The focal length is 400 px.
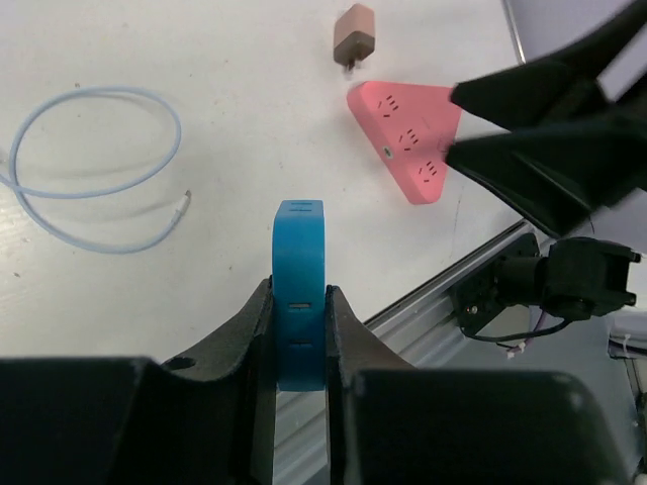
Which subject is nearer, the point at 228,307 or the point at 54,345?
the point at 54,345

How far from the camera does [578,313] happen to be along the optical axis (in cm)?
41.7

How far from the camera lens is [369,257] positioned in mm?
429

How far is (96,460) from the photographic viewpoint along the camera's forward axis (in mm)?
29

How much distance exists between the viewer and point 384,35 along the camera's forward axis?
0.46m

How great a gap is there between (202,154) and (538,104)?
0.26 metres

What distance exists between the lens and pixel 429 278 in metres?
0.48

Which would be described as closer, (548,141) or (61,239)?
(548,141)

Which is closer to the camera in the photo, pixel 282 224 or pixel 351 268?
pixel 282 224

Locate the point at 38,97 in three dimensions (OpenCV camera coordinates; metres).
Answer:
(-0.200, -0.104, 0.277)

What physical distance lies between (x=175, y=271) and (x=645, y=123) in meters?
0.31

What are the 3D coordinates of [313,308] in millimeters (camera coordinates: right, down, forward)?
(-2, 18, 114)

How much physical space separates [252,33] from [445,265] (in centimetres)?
33.6

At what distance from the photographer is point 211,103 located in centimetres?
34.4

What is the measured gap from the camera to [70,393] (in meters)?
0.03

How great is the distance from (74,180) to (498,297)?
48.7cm

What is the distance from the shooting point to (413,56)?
0.48 meters
